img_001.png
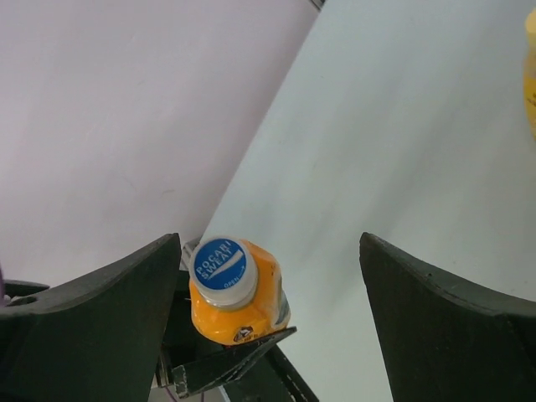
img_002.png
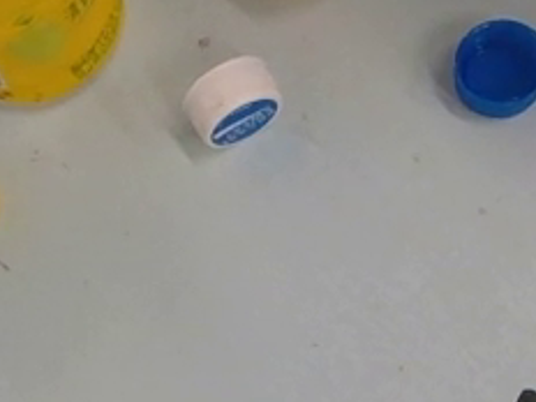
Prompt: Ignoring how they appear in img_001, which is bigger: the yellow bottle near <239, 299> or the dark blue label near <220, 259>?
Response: The yellow bottle

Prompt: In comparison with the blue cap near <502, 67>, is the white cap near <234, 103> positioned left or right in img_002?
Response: Left

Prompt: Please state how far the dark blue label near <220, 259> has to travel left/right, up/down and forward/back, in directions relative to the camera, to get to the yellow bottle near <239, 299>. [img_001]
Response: Right: 0.9 cm / down: 2.1 cm / forward: 0.4 cm

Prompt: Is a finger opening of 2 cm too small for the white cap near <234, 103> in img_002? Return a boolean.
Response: True

